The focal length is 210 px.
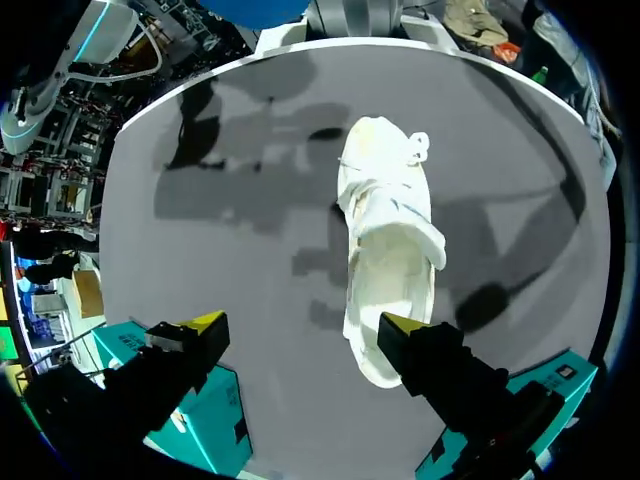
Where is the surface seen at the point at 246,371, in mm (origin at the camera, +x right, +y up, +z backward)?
(-114, -225, -297)

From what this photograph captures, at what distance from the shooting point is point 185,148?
1.122ft

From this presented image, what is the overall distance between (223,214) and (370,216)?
0.26 meters

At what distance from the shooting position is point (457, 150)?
0.767ft

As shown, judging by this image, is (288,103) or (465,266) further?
(288,103)

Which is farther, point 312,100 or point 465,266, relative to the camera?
point 312,100

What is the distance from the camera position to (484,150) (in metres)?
0.22

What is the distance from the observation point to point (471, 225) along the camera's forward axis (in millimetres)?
228

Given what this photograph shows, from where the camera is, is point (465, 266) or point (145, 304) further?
point (145, 304)

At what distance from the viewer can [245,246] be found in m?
0.30

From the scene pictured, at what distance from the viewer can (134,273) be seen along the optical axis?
0.38 meters

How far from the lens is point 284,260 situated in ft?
0.94

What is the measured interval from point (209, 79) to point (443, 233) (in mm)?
564

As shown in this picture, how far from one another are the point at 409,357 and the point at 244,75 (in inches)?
19.38

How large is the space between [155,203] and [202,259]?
19.3 cm

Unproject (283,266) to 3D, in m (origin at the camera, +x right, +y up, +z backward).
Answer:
(-0.041, -0.037, -0.286)

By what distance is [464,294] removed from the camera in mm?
228
